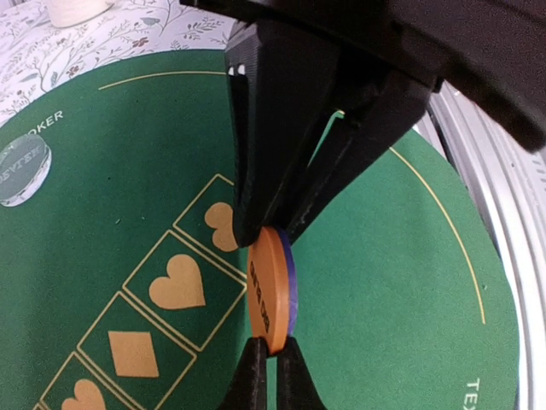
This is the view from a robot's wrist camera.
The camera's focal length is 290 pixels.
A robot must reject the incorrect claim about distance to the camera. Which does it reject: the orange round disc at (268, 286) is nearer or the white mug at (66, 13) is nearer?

The white mug is nearer

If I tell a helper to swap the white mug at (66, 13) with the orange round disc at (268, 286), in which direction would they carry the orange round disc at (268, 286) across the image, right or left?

Left

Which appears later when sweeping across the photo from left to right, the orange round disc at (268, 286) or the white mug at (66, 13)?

The orange round disc

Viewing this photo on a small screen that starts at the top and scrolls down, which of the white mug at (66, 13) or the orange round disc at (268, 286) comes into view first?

The white mug

